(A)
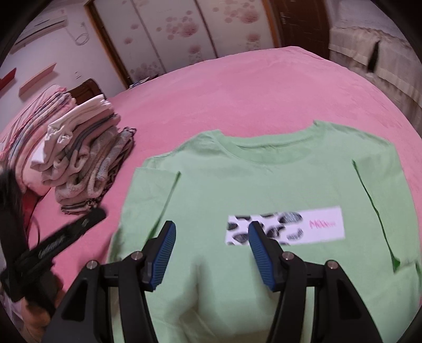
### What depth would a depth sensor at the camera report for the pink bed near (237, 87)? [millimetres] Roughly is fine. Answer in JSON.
{"result_mm": 421}

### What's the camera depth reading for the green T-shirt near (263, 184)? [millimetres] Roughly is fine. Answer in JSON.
{"result_mm": 194}

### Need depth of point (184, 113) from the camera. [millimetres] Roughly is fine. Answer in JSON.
{"result_mm": 402}

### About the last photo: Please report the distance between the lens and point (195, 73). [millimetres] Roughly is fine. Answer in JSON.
{"result_mm": 752}

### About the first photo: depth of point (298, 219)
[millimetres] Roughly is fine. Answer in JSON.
{"result_mm": 154}

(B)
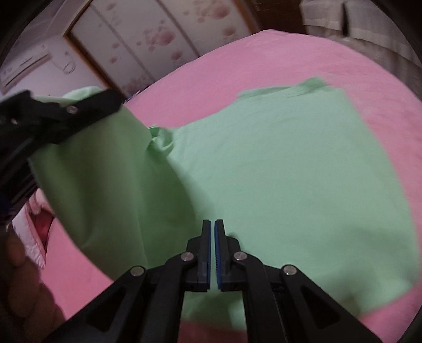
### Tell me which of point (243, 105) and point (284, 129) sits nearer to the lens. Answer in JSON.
{"result": "point (284, 129)"}

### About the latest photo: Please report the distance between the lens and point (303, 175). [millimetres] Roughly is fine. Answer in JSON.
{"result_mm": 122}

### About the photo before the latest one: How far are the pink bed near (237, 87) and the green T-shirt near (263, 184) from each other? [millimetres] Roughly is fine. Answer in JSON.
{"result_mm": 365}

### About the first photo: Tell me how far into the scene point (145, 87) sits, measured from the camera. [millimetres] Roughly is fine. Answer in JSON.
{"result_mm": 1028}

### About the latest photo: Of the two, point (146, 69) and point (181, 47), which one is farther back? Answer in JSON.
{"result": "point (146, 69)"}

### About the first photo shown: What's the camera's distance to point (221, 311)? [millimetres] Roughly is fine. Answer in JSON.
{"result_mm": 120}

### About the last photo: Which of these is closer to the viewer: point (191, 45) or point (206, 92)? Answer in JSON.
{"result": "point (206, 92)"}

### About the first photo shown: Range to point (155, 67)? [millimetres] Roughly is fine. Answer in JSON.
{"result_mm": 1602}

